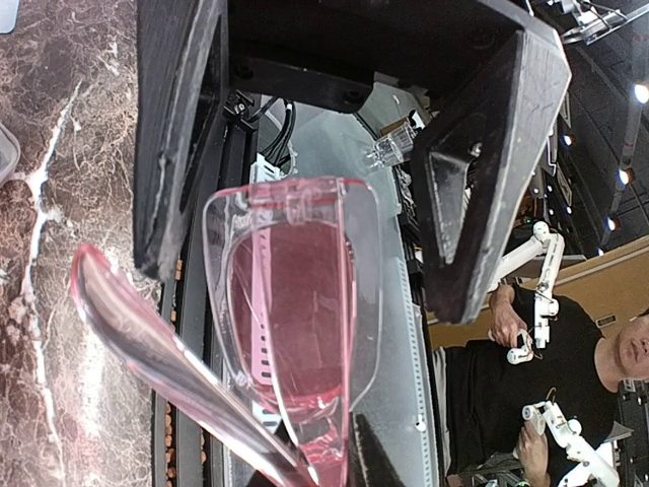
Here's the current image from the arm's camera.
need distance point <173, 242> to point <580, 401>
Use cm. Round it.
95 cm.

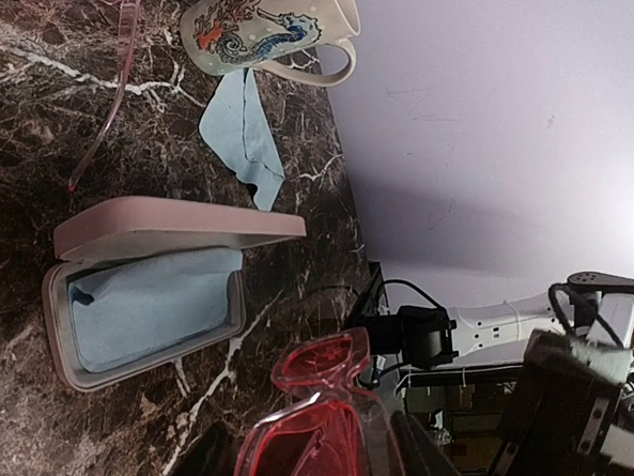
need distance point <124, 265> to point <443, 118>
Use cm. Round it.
61 cm.

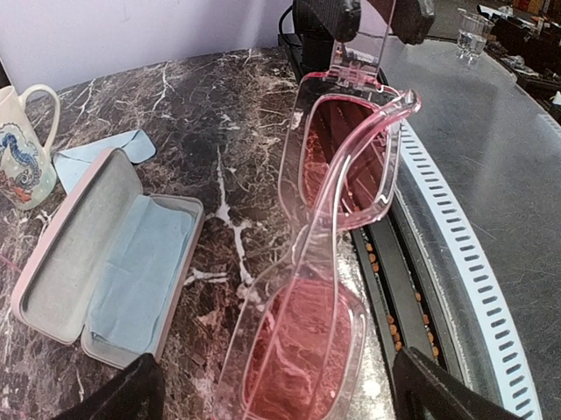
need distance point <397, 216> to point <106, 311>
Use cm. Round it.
27 cm.

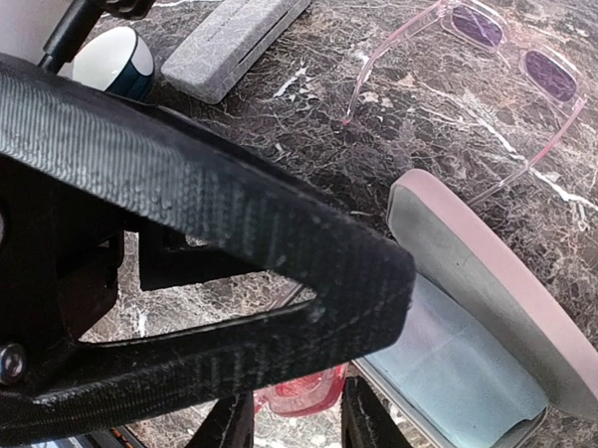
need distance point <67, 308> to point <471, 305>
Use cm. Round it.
18 cm.

